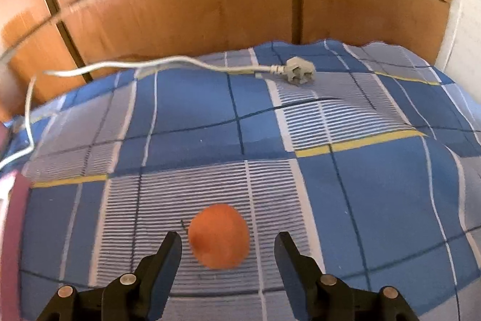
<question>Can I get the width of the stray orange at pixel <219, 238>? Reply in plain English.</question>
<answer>Looks like 3.5 centimeters.</answer>
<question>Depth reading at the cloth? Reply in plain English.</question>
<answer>I'd say 15.3 centimeters.</answer>
